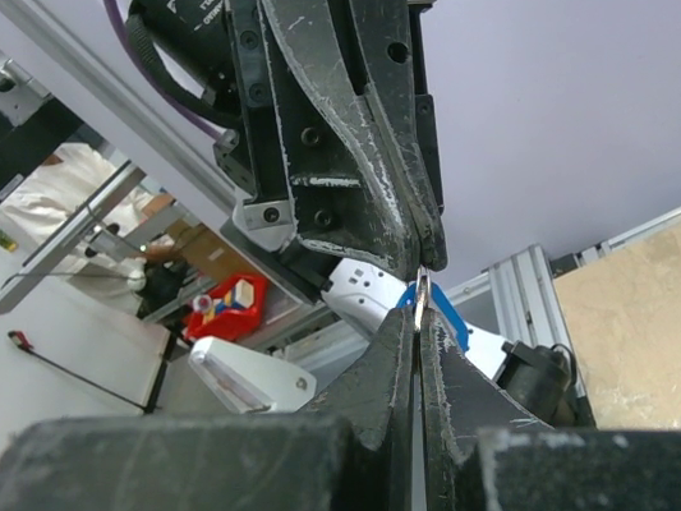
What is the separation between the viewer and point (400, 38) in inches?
7.33

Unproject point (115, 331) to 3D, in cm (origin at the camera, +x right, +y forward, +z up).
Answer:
(-114.1, 305.3, -39.2)

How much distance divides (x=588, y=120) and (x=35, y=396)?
2.58 meters

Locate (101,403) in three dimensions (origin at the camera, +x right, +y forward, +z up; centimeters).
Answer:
(-110.3, 278.1, -69.2)

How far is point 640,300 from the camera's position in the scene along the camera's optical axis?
0.64 metres

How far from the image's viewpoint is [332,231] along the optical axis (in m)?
0.20

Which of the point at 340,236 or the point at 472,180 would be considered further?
the point at 472,180

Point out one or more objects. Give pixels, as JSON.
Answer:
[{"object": "thin metal keyring", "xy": [419, 286]}]

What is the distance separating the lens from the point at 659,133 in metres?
0.66

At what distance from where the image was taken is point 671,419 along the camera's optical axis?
52.8cm

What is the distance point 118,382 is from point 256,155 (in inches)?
116.65

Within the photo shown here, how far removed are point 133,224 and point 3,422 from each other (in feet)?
5.56

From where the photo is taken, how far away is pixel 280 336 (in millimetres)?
1147

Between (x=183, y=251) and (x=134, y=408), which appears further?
(x=134, y=408)

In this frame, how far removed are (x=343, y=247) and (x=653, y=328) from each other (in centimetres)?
55.5

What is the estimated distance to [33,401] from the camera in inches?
99.86

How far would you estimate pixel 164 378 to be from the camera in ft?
10.32

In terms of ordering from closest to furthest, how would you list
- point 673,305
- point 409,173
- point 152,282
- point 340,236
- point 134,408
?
1. point 409,173
2. point 340,236
3. point 673,305
4. point 152,282
5. point 134,408
